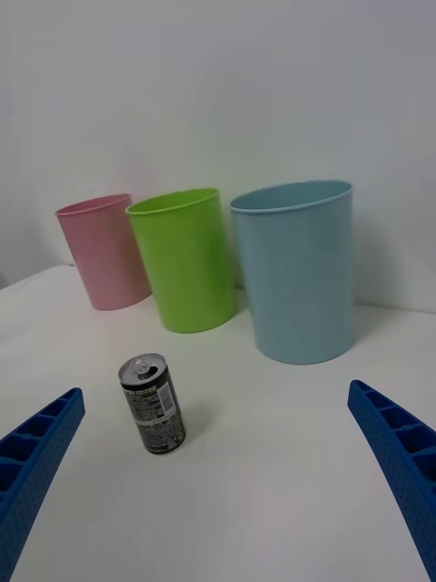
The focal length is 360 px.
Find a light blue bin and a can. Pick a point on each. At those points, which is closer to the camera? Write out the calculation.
Light blue bin: pixel (295, 257), depth ≈ 42.6 cm
Can: pixel (149, 388), depth ≈ 36.0 cm
Compare the depths: 36.0 < 42.6
Answer: can
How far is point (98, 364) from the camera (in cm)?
59.2
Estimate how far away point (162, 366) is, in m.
0.381
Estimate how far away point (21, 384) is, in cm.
58.1
